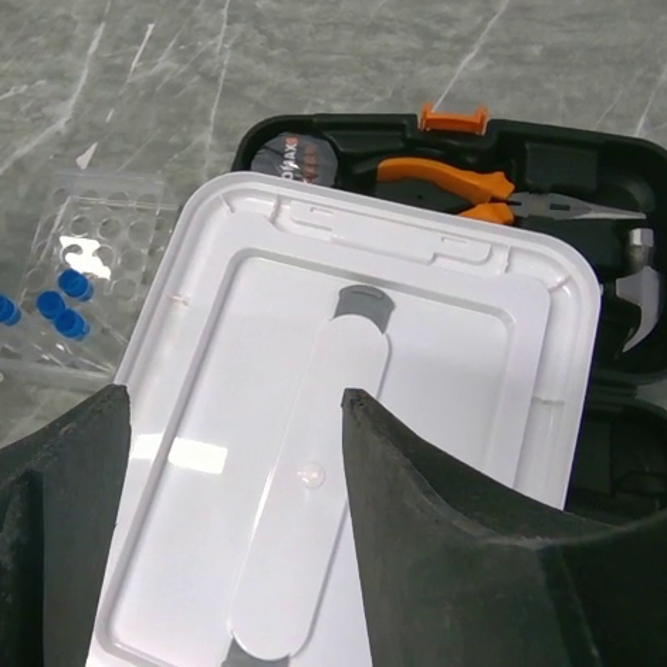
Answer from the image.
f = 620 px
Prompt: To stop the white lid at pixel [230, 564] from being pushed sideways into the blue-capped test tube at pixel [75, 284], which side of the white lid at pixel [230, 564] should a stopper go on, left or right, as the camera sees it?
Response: left

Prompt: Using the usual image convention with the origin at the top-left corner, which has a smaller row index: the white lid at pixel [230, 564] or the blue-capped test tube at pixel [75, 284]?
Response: the blue-capped test tube

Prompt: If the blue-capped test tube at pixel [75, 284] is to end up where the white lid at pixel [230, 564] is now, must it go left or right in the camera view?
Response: right

